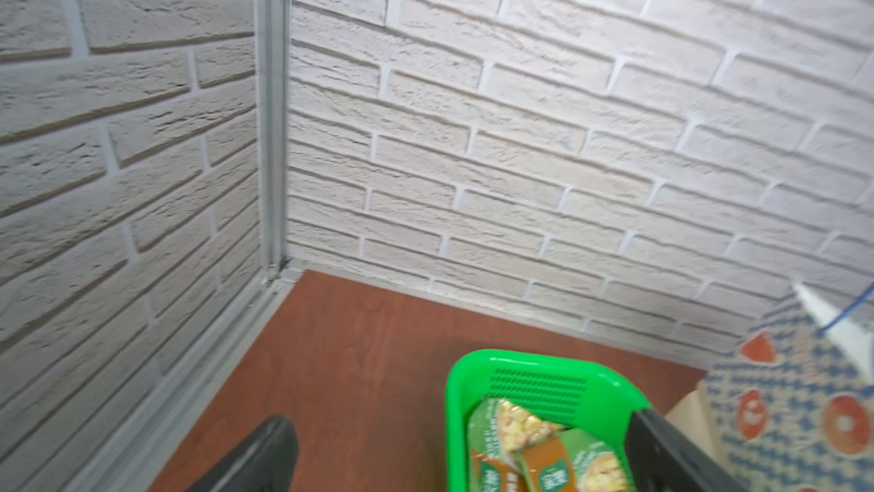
- Considering only the image's vertical axis, to reach the large green packet near (574, 477), which way does the green basket near (574, 393) need to move?
- Down
- Tell me if the green basket near (574, 393) is on the right or left side of the gripper as shown in the photo.
- Right
- Relative to the large green packet near (574, 477), is the gripper on the left side? (yes/no)
- Yes
- Would the fingertips undershoot the level of the green basket near (574, 393) were the gripper moved 0.6 meters forward along its axis? (yes/no)
- No
